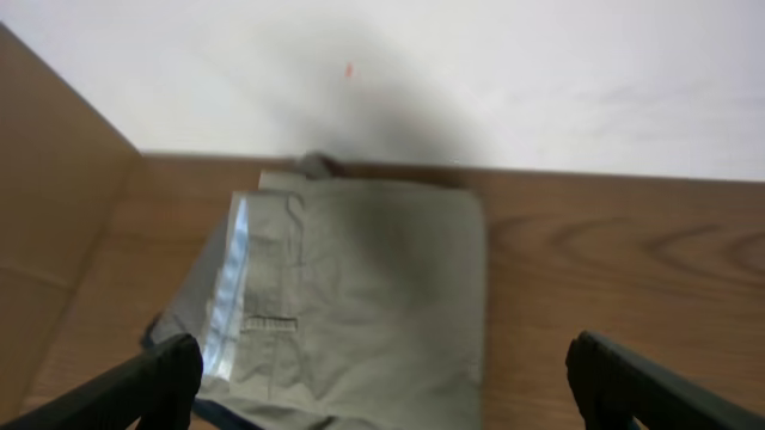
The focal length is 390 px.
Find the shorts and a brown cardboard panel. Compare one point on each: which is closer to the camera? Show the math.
Shorts: at (359, 287), depth: about 39.6 cm
Brown cardboard panel: at (48, 227), depth: about 45.3 cm
Compare the depths: 39.6 < 45.3
Answer: shorts
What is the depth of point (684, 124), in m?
0.423
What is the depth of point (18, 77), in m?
0.408
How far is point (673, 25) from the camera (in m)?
0.325
